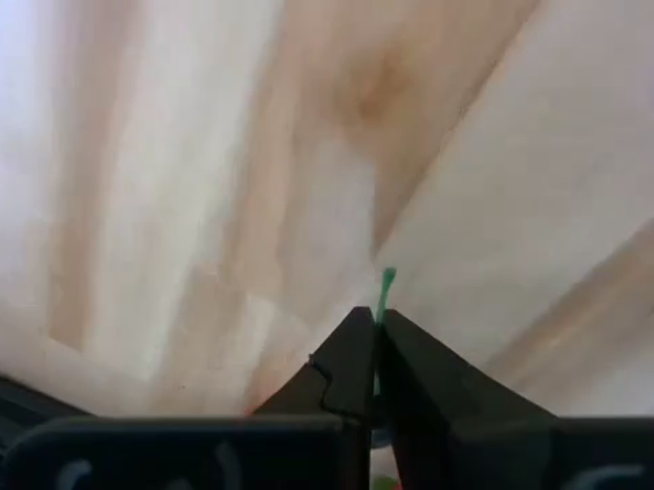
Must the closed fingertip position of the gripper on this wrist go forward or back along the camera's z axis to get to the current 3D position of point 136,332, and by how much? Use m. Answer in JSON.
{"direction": "forward", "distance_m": 0.046}

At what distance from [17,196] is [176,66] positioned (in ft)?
0.231

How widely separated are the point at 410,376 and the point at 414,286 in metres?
0.048

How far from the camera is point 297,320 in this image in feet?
0.445

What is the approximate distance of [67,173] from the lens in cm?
12.0

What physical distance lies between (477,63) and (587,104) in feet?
0.076

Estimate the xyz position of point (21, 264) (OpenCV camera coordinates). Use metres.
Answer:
(-0.102, 0.007, 0.147)

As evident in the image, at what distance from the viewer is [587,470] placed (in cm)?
3.5

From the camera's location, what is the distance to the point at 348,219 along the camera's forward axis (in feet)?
0.364

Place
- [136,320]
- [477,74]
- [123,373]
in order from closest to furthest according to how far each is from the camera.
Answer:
[477,74] → [136,320] → [123,373]

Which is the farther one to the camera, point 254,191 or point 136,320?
point 136,320

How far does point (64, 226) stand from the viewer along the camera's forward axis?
0.434ft

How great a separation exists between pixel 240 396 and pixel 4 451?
4.27 inches

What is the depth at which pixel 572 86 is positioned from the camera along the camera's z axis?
83 millimetres

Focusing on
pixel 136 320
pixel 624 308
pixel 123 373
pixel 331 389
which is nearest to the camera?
pixel 331 389

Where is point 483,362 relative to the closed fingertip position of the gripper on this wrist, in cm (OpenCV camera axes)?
(3.5, 1.5, 2.1)

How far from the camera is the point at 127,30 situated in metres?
0.095

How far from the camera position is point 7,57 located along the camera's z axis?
0.104 metres

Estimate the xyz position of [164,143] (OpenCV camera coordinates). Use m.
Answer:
(-0.040, -0.025, 0.109)

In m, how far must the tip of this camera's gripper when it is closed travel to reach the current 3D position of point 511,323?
0.040

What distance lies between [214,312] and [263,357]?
23 millimetres

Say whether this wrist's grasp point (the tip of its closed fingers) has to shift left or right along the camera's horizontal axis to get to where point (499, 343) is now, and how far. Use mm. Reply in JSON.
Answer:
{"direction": "right", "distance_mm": 37}

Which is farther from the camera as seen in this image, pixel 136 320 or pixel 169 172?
pixel 136 320

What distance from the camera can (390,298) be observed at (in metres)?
0.123

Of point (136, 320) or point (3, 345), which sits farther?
point (3, 345)

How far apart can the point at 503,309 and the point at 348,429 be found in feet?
0.308

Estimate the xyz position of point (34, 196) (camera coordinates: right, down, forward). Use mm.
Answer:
(-84, -14, 128)
